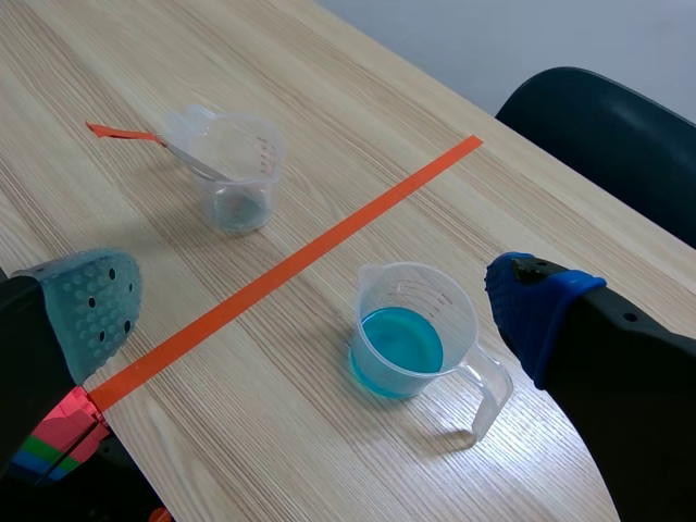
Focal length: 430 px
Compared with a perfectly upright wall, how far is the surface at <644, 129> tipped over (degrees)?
approximately 48 deg
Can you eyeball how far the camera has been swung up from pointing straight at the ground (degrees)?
approximately 36 deg
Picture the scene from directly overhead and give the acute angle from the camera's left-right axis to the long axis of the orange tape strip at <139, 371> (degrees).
approximately 45 deg
